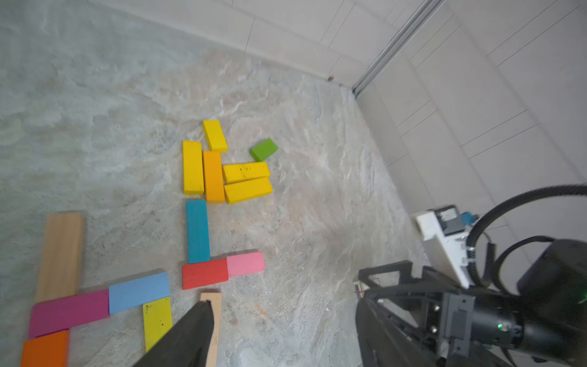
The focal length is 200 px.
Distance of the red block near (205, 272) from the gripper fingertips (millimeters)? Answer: That's about 231 millimeters.
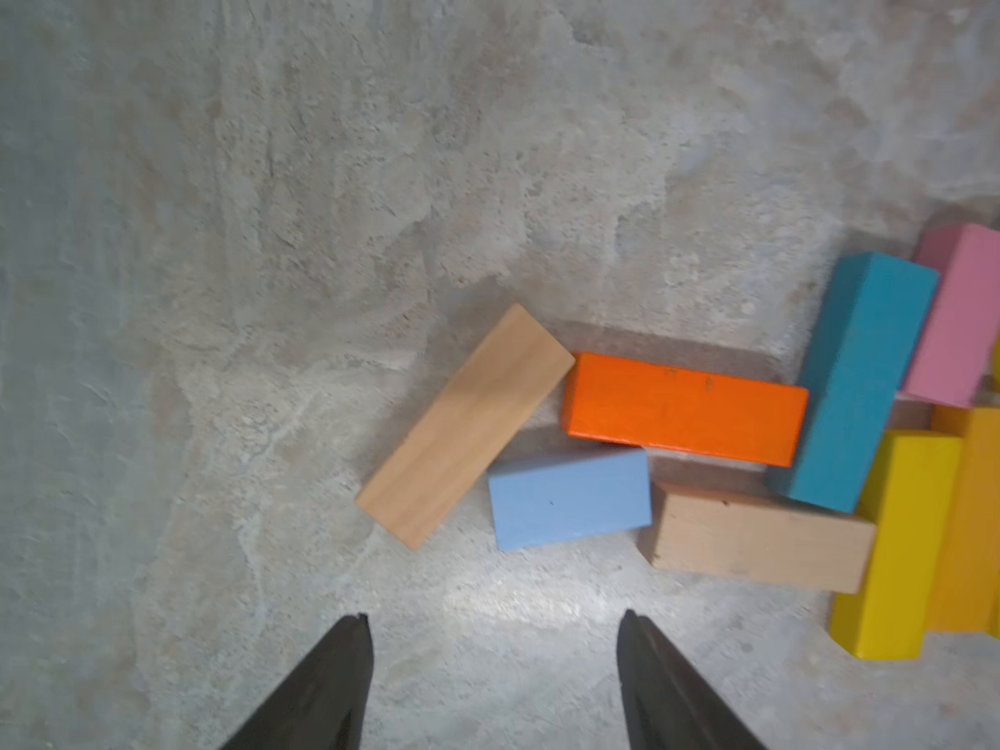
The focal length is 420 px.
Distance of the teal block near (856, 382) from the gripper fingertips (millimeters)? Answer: That's about 157 millimeters.
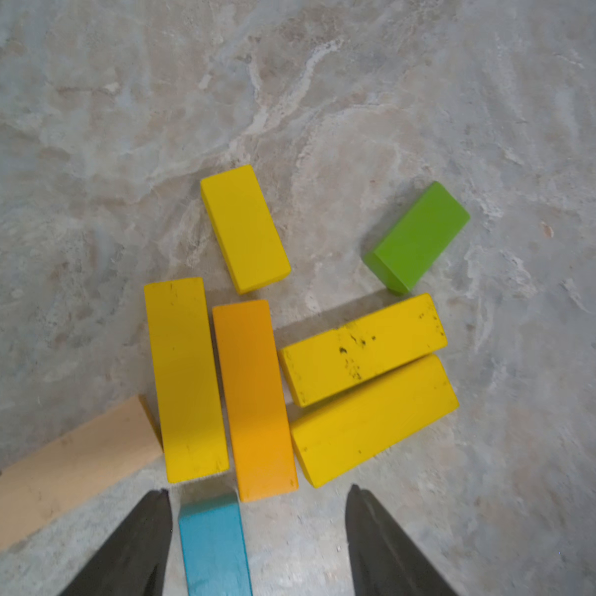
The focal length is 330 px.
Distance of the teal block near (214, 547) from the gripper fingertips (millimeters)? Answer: That's about 86 millimeters.
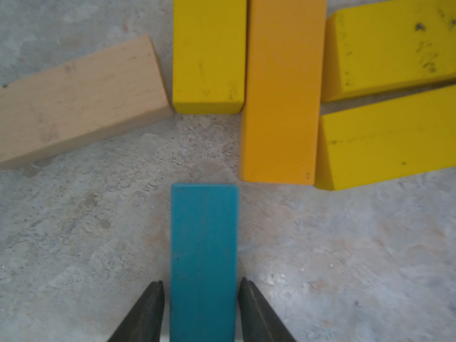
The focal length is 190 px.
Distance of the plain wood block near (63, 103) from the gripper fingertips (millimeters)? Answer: That's about 99 millimeters.
